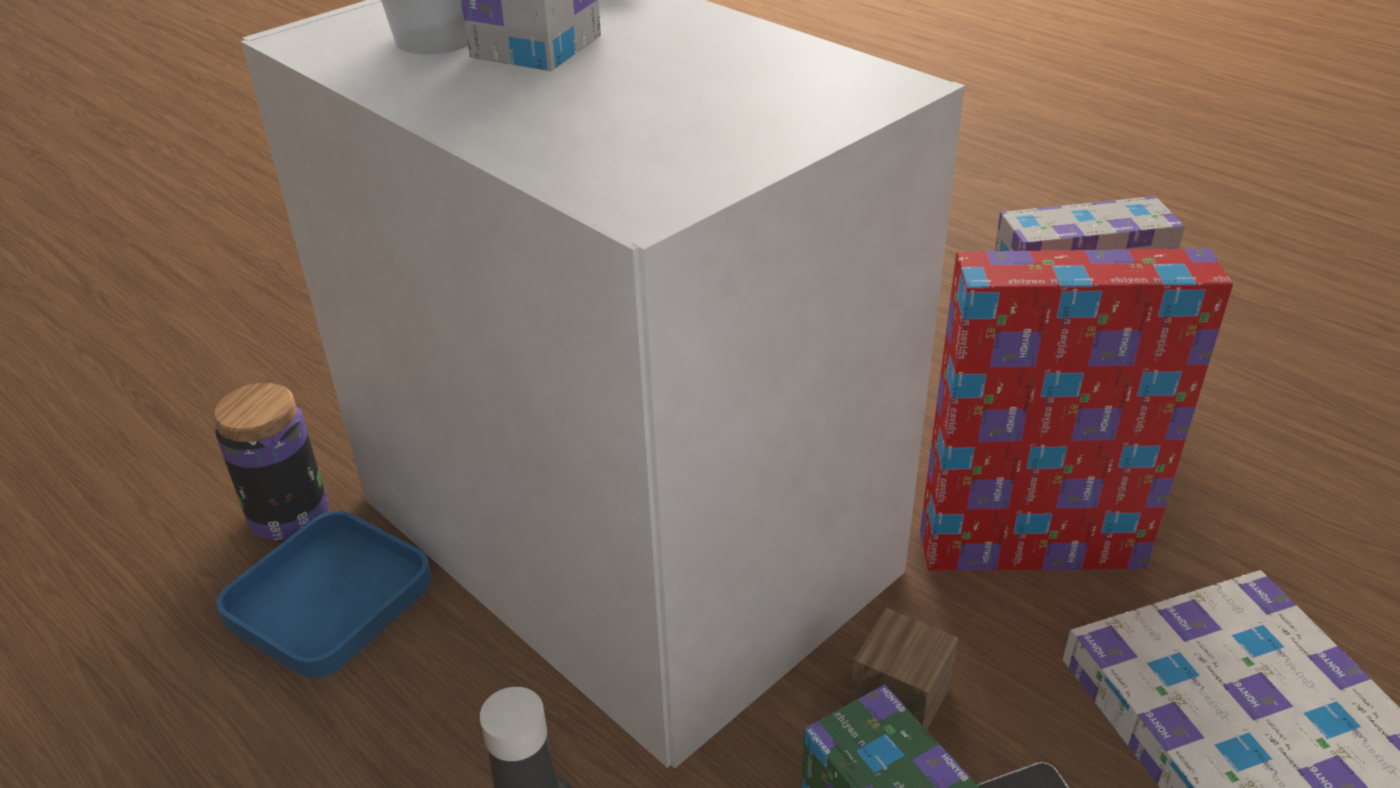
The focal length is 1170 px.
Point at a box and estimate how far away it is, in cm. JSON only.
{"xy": [1066, 404], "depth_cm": 91.1}
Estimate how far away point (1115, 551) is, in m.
1.010
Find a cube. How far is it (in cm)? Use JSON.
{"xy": [906, 664], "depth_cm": 87.3}
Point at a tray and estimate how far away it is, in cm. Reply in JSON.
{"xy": [324, 593], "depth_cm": 101.9}
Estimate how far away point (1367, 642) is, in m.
0.955
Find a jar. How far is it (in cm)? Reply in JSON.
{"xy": [269, 459], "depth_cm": 101.2}
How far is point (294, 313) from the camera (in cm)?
137.3
